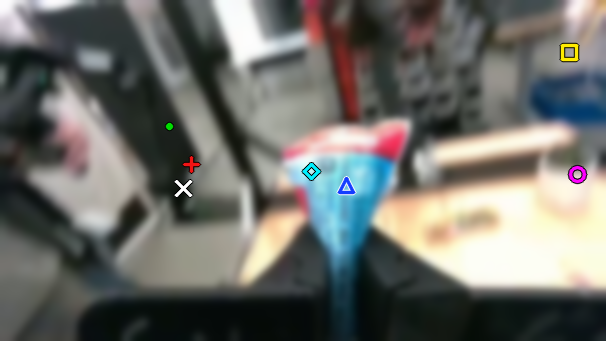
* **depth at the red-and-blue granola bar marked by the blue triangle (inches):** 3.1
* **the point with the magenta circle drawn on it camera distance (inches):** 19.9
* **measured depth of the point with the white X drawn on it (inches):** 32.3
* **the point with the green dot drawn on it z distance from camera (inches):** 116.9
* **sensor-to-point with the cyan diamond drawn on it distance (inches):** 3.2
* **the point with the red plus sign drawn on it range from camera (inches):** 125.8
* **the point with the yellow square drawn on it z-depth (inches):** 115.1
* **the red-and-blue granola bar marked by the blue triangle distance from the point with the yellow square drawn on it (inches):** 157.0
